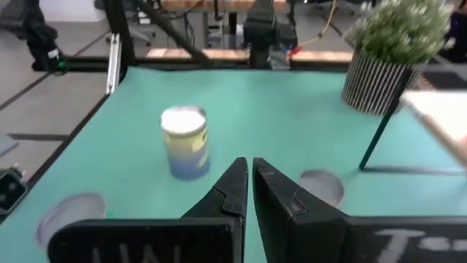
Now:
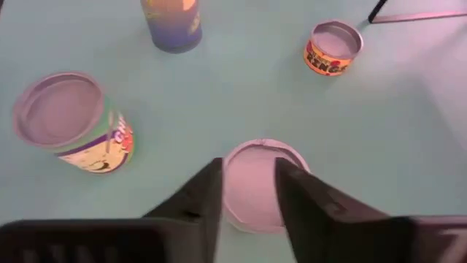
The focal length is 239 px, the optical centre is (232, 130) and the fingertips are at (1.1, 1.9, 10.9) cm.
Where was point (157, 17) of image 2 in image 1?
[173, 154]
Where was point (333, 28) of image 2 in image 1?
[321, 175]
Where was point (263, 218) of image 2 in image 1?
out of view
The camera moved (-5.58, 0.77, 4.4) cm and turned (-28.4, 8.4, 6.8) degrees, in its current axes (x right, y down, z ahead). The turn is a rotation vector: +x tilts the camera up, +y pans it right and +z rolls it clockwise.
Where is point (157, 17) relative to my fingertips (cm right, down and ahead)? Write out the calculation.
Same point in image 1: (173, 154)
Lens distortion: small
Corrected for the turn = (173, 154) rotated by (28.4, -8.4, -6.8) degrees = (124, 39)
Parallax in x = 124 − 157 = -33 px
Pixels from centre = 124 − 232 = -108 px
Depth = (focal length × move right − pixels from centre × move ahead) / parallax = (239 × (-5.58) − (-108) × 4.4) / (-33) = (-1333.62 − (-475.2)) / (-33) = -858.42 / (-33) = 26.0 cm
Right of the camera ≈ -8.3 cm
Down from the camera ≈ -12.5 cm
From the fingertips = (right, down, depth) − fingertips = (-8.3, -12.5, 26.0) − (1.1, 1.9, 10.9) = (-9.4, -14.4, 15.1) cm
Between the fingers? no
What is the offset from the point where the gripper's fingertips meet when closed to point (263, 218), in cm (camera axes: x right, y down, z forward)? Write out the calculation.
Same point in image 1: out of view, so can't triangulate
Depth by eye ≈ 16.1 cm
Right of the camera = (x − centre x) × depth / focal length = (263 − 232) × 16.1 / 239 = 2.1 cm
Down from the camera = (y − centre y) × depth / focal length = (218 − 130) × 16.1 / 239 = 5.9 cm
From the fingertips = (right, down, depth) − fingertips = (2.1, 5.9, 16.1) − (1.1, 1.9, 10.9) = (1.0, 4.0, 5.2) cm
Between the fingers? no
